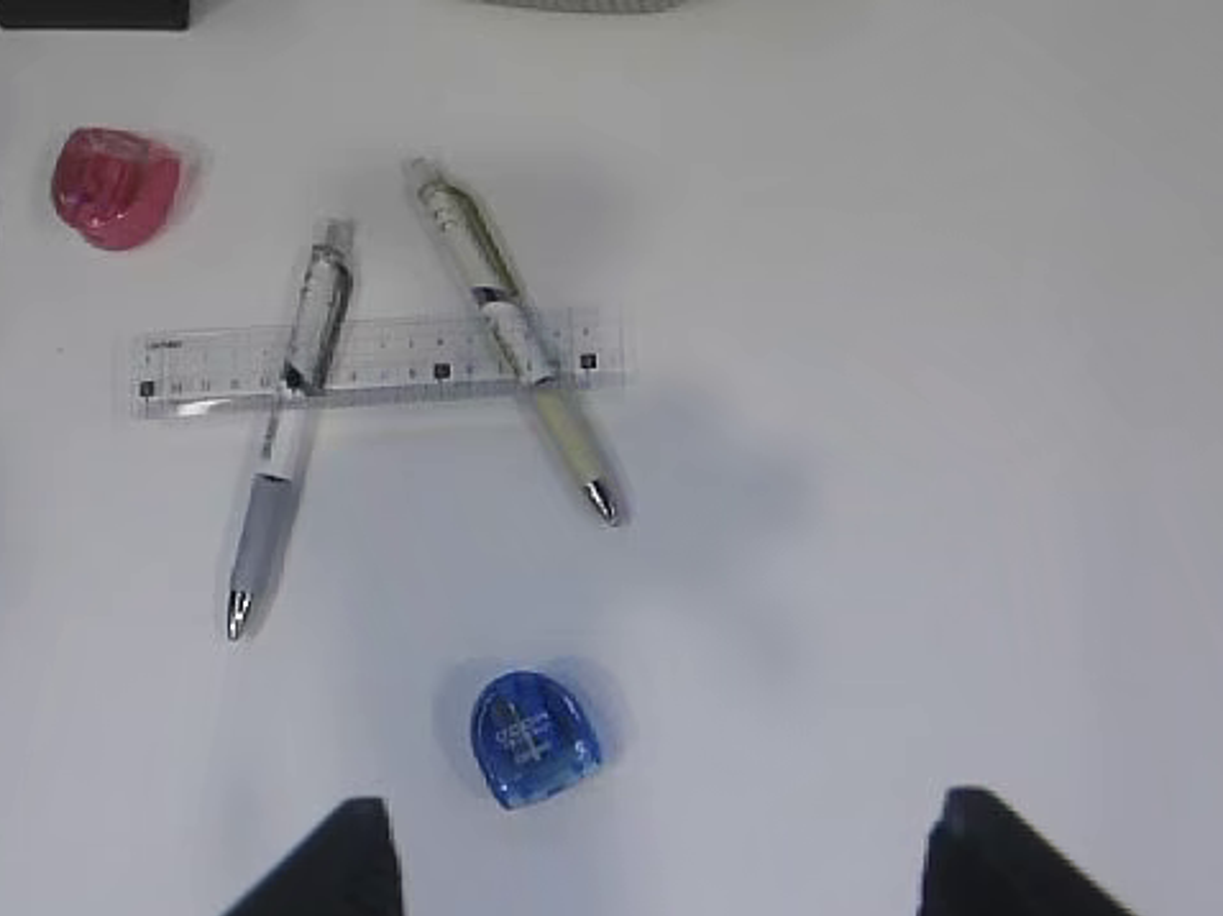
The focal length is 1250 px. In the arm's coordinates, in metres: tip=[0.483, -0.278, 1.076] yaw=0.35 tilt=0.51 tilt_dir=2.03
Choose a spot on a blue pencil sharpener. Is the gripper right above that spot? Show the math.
Blue pencil sharpener: at (533, 730)
Where the gripper would land: (693, 714)
Error right in the image ≈ -0.050 m
Error up in the image ≈ -0.003 m
Image right, in the arm's axes = (cos(yaw), sin(yaw)) = (cos(0.35), sin(0.35)) = (0.939, 0.343)
Image up, in the arm's axes = (-sin(yaw), cos(yaw)) = (-0.343, 0.939)
Move = error right × image right + error up × image up = -0.050 × (0.939, 0.343) + (-0.003) × (-0.343, 0.939) = (-0.046, -0.020) m
Goal = tip + move = (0.483, -0.278) + (-0.046, -0.020) = (0.437, -0.298) m
Distance to move = √((-0.046)² + (-0.020)²) = 0.050 m
Lined up (within 0.02 m)? 0.050 ≥ 0.02, so no
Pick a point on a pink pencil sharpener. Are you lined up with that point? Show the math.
Pink pencil sharpener: at (116, 180)
Where the gripper would land: (693, 714)
Error right in the image ≈ -0.196 m
Error up in the image ≈ 0.186 m
Image right, in the arm's axes = (cos(yaw), sin(yaw)) = (cos(0.35), sin(0.35)) = (0.939, 0.343)
Image up, in the arm's axes = (-sin(yaw), cos(yaw)) = (-0.343, 0.939)
Move = error right × image right + error up × image up = -0.196 × (0.939, 0.343) + 0.186 × (-0.343, 0.939) = (-0.248, 0.107) m
Goal = tip + move = (0.483, -0.278) + (-0.248, 0.107) = (0.235, -0.171) m
Distance to move = √((-0.248)² + 0.107²) = 0.270 m
Lined up (within 0.02 m)? 0.270 ≥ 0.02, so no
